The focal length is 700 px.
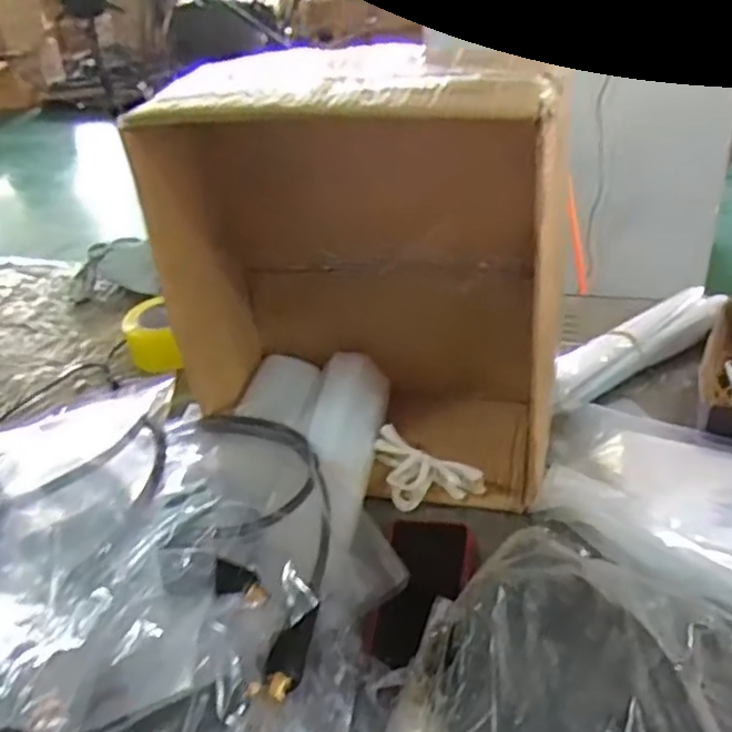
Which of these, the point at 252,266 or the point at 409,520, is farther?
the point at 252,266

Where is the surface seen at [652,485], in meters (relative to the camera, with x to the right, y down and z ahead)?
(0.273, 0.114, 0.664)

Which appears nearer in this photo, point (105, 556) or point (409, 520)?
point (105, 556)

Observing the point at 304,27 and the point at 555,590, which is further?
the point at 304,27

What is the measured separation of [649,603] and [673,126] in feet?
3.770

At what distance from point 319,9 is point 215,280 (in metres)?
1.001

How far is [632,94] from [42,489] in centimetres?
128.9

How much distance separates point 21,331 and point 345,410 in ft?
2.031

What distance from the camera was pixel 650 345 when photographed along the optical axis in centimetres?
83.6

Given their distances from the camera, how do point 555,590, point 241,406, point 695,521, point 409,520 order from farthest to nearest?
1. point 241,406
2. point 409,520
3. point 695,521
4. point 555,590

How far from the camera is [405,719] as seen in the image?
49.9 centimetres

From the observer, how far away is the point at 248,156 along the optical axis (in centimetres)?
72.9

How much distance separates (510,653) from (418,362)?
0.365 m

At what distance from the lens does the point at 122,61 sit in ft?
7.983

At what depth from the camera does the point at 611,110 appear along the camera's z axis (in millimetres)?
1361

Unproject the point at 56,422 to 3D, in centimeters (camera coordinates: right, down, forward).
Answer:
(-27.4, 5.0, 61.7)

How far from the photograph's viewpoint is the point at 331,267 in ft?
2.486

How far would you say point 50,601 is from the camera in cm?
42.3

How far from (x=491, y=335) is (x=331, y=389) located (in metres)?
0.186

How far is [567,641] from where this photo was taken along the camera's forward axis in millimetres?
505

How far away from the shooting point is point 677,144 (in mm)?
1400

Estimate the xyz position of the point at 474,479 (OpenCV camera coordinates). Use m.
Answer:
(0.109, 0.115, 0.703)

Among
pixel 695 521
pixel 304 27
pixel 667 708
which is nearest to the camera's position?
pixel 667 708
